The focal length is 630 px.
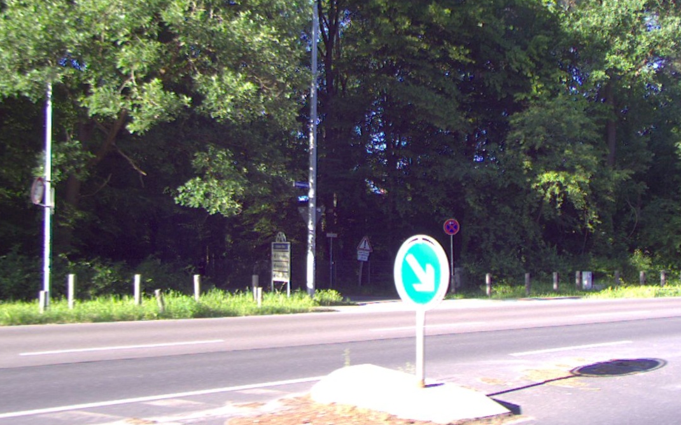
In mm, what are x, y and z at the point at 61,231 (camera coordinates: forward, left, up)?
(18666, 8535, -540)

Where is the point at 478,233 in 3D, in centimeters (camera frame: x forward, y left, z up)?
(3179, -688, -105)

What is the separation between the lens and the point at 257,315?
500 inches

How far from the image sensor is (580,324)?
1247 cm

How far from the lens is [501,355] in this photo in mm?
8536

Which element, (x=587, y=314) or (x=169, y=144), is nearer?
(x=587, y=314)

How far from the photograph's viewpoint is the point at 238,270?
39317mm

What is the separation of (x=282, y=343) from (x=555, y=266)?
21.4m

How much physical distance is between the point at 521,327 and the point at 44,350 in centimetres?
804

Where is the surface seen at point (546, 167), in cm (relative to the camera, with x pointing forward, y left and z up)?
(2664, -848, 177)

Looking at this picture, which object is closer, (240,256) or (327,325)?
(327,325)

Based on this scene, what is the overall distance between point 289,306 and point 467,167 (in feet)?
45.6

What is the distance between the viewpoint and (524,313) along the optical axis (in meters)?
13.9

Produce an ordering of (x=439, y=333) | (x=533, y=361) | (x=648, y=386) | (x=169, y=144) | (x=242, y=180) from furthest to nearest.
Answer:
(x=169, y=144) → (x=242, y=180) → (x=439, y=333) → (x=533, y=361) → (x=648, y=386)

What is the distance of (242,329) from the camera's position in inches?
413

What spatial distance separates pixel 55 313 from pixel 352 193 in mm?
17736

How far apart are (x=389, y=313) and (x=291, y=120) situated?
6.62m

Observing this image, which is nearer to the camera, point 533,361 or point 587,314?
point 533,361

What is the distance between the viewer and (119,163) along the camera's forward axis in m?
22.6

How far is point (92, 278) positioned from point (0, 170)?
13.2 ft

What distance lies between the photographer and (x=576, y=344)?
972 centimetres

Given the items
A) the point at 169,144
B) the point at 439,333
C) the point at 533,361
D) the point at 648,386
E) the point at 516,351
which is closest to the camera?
the point at 648,386

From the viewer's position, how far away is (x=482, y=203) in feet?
89.7
